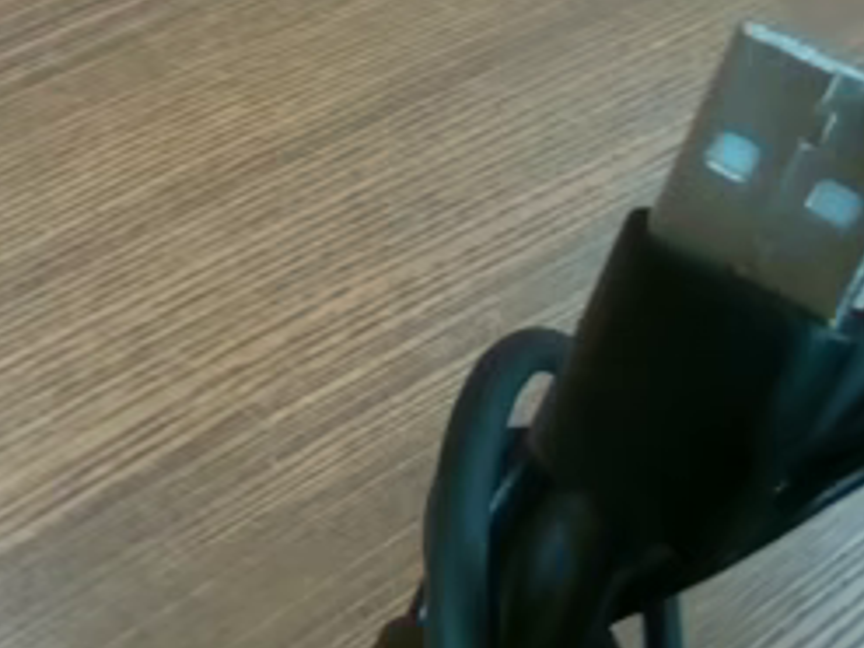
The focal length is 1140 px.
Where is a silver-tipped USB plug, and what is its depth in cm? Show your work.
Location: (806, 152)
Edges: (742, 277), (847, 67)
Span in pixels = √((847 − 742)² + (277 − 67)²) = 235 px
Real span ≈ 2.0 cm
Distance from the camera = focal length × real span ÷ span in pixels = 1140 × 2.0 ÷ 235 = 9.7 cm
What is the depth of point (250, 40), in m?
0.309
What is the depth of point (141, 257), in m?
0.285
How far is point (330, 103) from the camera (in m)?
0.311
